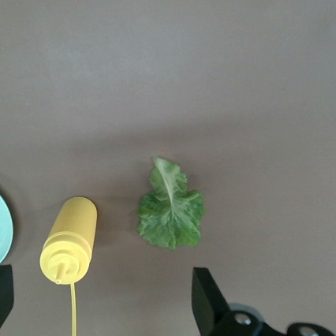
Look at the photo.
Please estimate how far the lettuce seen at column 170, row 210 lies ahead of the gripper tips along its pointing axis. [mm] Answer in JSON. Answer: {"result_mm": 350}
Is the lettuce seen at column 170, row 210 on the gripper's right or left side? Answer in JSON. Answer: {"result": "right"}
